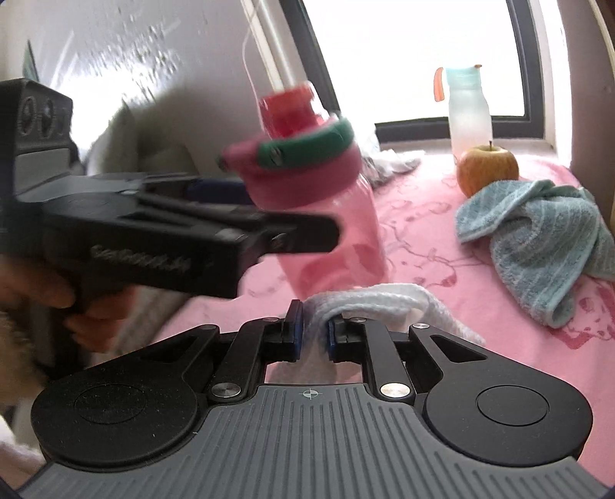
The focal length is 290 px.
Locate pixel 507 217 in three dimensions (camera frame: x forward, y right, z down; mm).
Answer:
(222, 179, -28)

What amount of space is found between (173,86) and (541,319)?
82.7 centimetres

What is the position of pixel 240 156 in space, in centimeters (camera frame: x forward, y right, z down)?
(14.0, -3.8, -4.7)

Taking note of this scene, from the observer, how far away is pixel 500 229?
0.231m

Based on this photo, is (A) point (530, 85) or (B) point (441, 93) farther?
(B) point (441, 93)

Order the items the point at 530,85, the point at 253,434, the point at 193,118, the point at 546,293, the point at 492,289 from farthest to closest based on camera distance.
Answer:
1. the point at 193,118
2. the point at 530,85
3. the point at 492,289
4. the point at 546,293
5. the point at 253,434

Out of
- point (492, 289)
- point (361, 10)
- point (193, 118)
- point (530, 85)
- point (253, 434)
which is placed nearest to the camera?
point (253, 434)

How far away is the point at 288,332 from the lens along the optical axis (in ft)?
0.303

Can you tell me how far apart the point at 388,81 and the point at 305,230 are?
1.770ft

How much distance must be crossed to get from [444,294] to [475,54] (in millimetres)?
479

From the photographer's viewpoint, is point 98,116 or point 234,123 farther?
point 98,116

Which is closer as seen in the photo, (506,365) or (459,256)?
(506,365)

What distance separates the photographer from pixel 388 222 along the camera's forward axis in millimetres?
361

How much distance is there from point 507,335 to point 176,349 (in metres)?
0.227

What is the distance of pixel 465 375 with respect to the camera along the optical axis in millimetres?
60

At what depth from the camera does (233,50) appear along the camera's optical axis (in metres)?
0.478

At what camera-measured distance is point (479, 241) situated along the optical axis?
27.2 centimetres

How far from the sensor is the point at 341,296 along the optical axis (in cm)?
11.5

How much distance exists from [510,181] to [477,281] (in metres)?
0.121

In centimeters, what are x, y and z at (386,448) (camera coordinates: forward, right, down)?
(4.1, 1.3, 3.6)

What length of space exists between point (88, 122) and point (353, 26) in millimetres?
1032

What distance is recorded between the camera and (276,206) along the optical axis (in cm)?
15.0

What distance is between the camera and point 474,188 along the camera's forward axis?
0.997ft
